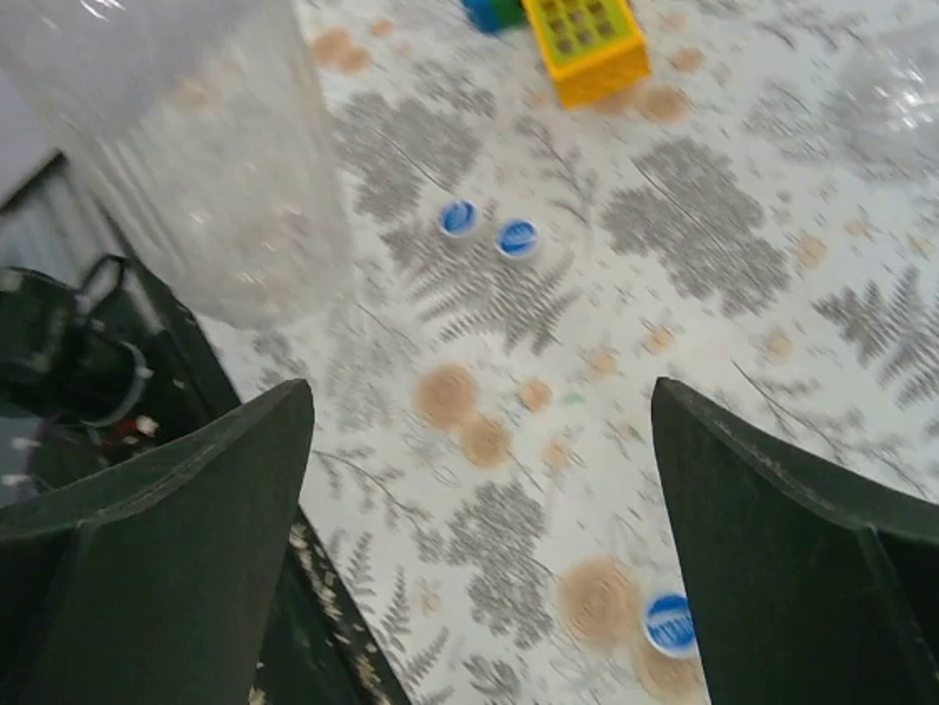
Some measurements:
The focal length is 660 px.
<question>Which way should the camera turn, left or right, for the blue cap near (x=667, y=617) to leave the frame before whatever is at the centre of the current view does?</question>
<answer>left</answer>
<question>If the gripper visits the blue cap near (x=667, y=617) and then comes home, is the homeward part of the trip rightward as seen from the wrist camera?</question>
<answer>no</answer>
